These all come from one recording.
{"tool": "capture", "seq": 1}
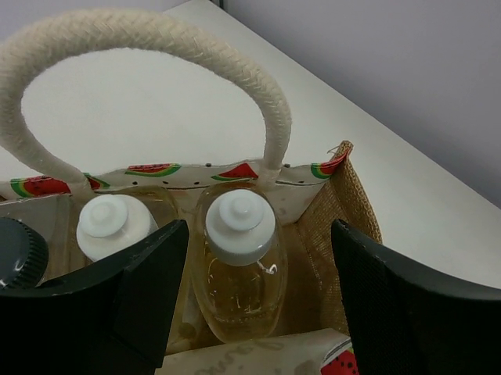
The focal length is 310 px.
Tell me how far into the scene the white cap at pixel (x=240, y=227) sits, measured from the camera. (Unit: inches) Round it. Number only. 5
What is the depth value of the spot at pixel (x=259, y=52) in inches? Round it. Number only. 18
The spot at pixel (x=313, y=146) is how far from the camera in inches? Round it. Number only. 15
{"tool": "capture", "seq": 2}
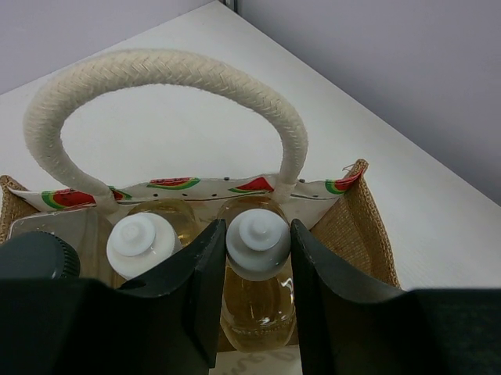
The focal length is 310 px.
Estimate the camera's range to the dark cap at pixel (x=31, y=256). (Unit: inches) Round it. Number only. 5
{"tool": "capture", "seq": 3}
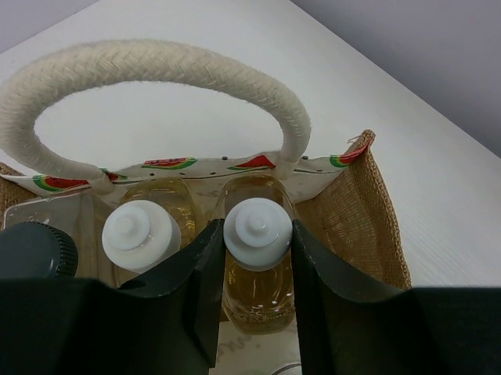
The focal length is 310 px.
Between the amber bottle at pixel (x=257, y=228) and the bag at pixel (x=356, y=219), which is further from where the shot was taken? bag
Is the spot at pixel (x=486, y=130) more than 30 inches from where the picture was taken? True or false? false
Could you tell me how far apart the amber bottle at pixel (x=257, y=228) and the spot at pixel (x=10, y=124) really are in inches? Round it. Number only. 3
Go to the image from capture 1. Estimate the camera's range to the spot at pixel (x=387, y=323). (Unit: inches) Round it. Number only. 3
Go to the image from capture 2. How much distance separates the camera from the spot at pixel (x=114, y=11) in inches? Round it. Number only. 17
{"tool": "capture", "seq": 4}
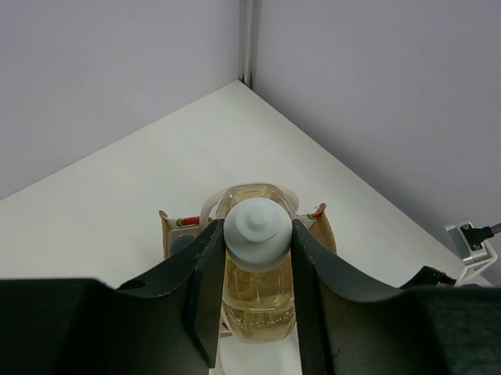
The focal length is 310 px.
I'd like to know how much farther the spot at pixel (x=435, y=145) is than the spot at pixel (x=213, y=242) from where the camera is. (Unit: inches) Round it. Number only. 15
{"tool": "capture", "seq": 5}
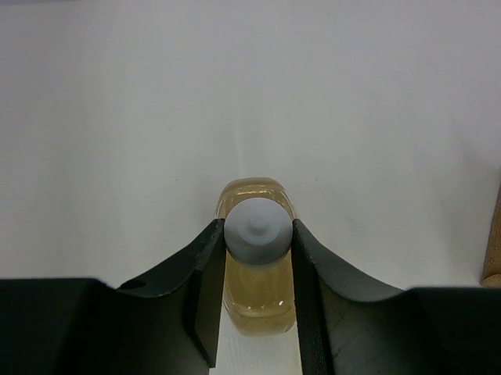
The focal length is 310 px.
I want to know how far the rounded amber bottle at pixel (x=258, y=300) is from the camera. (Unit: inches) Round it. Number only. 6
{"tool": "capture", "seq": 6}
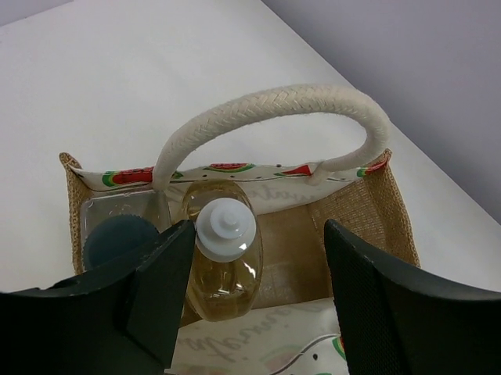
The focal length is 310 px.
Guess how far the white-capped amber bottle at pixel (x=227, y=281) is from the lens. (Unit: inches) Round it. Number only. 7
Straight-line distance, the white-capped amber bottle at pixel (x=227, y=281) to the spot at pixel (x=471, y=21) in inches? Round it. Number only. 15
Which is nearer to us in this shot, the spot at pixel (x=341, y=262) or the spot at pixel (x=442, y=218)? spot at pixel (x=341, y=262)
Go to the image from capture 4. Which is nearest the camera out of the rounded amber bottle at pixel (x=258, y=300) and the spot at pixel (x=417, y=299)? spot at pixel (x=417, y=299)
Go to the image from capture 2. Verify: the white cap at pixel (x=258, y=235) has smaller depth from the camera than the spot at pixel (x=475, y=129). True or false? true
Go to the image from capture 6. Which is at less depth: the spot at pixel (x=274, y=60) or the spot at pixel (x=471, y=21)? spot at pixel (x=471, y=21)
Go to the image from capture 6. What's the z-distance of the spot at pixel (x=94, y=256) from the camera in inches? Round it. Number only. 5
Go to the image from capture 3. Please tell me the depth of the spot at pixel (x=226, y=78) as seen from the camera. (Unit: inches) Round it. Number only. 3
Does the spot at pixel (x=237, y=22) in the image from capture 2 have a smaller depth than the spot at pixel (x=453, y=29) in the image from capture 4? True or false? false
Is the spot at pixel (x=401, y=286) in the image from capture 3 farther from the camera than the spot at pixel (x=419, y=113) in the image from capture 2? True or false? false
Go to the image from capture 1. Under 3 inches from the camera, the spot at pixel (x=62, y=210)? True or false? false
